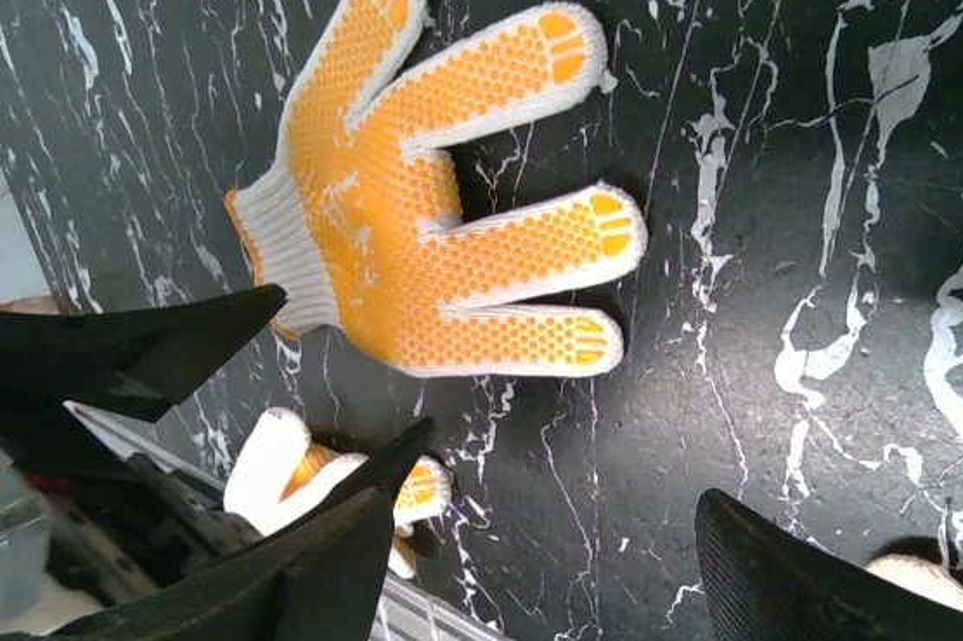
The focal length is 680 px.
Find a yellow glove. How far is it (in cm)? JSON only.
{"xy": [352, 220], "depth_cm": 26.8}
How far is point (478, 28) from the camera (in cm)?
21.8
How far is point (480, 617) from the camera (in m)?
0.36
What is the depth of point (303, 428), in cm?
36.7
